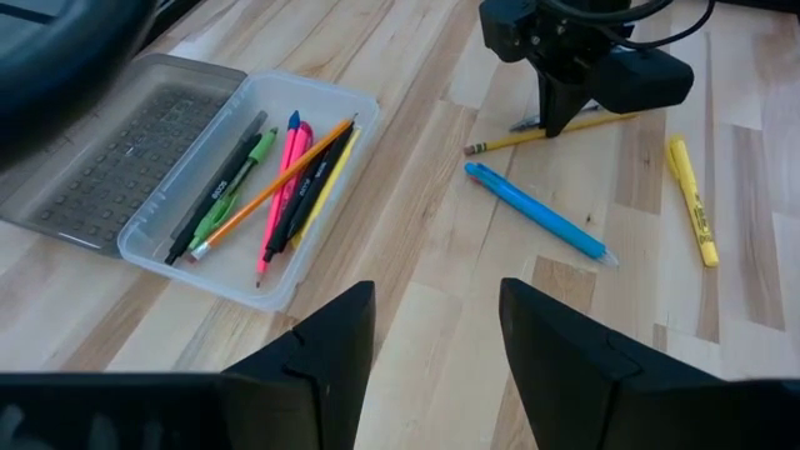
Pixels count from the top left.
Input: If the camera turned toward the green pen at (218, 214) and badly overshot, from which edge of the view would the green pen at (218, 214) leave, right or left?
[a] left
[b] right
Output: b
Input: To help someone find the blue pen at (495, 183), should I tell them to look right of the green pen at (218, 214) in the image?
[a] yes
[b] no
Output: a
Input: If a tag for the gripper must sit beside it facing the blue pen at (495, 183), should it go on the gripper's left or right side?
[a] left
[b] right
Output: b
